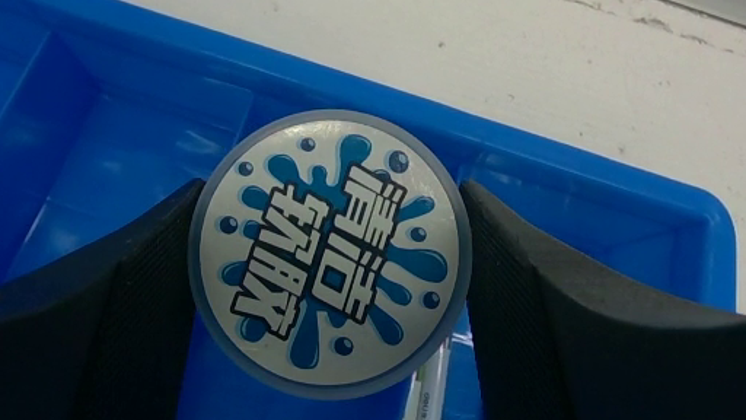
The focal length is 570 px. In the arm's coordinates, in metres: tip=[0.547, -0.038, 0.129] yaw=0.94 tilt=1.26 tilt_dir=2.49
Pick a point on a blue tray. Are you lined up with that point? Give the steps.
Blue tray: at (53, 107)
Spot straight below the gripper: (330, 223)
Offset right in the image ≈ -0.112 m
Offset up in the image ≈ 0.064 m
Image right, in the arm's axes = (cos(yaw), sin(yaw)) = (cos(0.94), sin(0.94)) = (0.590, 0.808)
Image up, in the arm's axes = (-sin(yaw), cos(yaw)) = (-0.808, 0.590)
Move = offset right * image right + offset up * image up = -0.112 * (0.590, 0.808) + 0.064 * (-0.808, 0.590) = (-0.118, -0.053) m
New position = tip + move = (0.547, -0.038) + (-0.118, -0.053) = (0.429, -0.091) m
Distance to move = sqrt((-0.118)^2 + (-0.053)^2) = 0.129 m
Lined up (within 0.02 m)? 0.129 >= 0.02, so no
